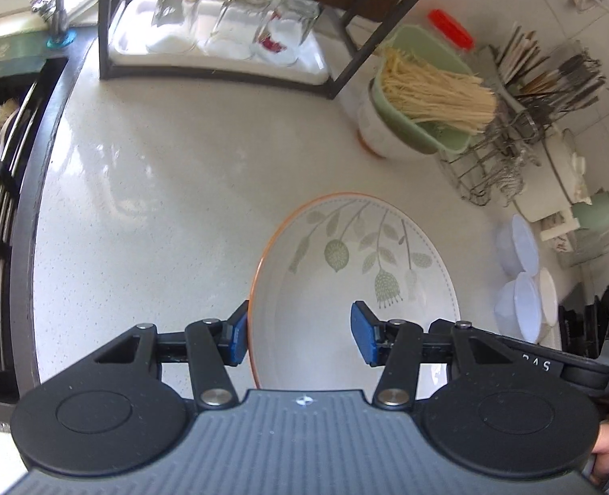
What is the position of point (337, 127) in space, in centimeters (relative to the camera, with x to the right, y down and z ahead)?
(4.1, -14.8, 35.1)

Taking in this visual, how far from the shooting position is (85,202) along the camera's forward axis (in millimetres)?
195

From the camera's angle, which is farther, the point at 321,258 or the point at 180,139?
the point at 180,139

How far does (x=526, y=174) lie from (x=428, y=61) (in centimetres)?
41.8

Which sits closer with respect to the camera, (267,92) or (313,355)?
(313,355)

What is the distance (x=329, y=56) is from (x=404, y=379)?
46.7cm

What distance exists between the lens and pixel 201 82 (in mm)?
279

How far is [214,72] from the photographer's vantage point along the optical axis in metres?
0.278

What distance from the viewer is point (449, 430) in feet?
0.153

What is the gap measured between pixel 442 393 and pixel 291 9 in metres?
0.382

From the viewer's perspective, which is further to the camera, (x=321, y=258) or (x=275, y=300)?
(x=321, y=258)

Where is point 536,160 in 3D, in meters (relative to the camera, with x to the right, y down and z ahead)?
(0.389, -0.141, 0.377)

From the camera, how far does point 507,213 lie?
0.523 m

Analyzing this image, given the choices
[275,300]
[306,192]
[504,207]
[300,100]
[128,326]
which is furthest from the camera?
[504,207]

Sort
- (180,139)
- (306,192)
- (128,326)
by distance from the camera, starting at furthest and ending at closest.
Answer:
1. (306,192)
2. (180,139)
3. (128,326)

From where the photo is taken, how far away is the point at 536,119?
1.734ft

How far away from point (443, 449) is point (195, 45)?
39.8cm

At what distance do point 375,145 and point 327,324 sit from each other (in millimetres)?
223

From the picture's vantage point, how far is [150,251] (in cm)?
21.3

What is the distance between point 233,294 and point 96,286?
0.110 metres

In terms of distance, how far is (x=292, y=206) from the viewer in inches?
11.20

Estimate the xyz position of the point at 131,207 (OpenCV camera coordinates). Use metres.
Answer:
(-0.140, -0.031, 0.214)

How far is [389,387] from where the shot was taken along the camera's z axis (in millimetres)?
64
